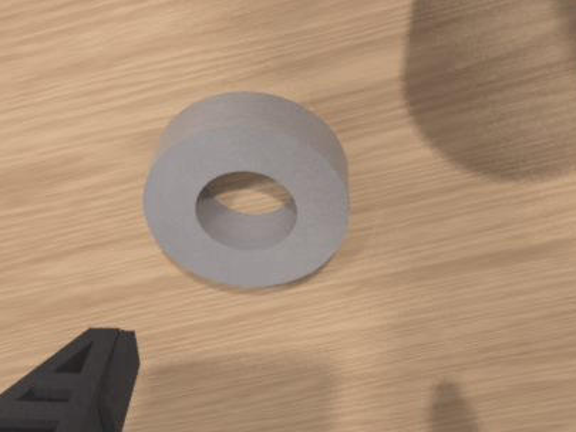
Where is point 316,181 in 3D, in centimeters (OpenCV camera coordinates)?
(0.9, -1.1, 26.0)

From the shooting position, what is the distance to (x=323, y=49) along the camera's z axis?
25.3 centimetres

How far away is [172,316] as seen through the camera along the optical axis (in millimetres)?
327

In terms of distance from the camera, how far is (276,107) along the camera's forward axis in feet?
0.85

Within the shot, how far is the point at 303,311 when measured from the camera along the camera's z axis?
1.059ft

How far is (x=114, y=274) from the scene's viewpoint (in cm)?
31.5

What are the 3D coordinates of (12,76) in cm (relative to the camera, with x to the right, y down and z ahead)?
(-8.3, -4.2, 26.4)

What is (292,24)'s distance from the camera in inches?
9.78

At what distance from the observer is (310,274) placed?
31.1 centimetres

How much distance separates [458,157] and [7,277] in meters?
0.17

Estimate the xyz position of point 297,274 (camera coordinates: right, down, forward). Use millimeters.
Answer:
(3, 20, 285)

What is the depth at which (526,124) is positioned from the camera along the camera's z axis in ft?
0.87

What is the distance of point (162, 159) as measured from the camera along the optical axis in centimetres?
25.8
